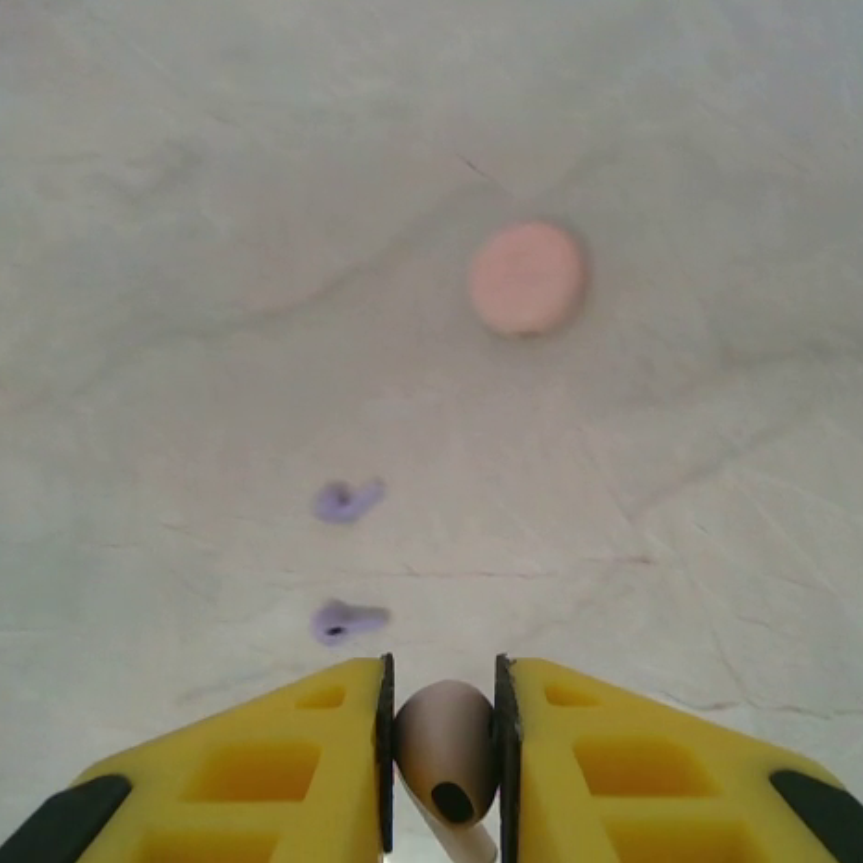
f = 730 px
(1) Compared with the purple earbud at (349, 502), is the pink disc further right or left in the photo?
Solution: Right
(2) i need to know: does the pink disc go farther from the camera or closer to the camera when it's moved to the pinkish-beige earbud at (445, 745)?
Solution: Closer
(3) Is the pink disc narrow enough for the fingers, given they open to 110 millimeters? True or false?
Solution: True
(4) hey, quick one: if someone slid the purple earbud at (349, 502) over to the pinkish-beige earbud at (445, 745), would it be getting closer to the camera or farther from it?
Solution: Closer
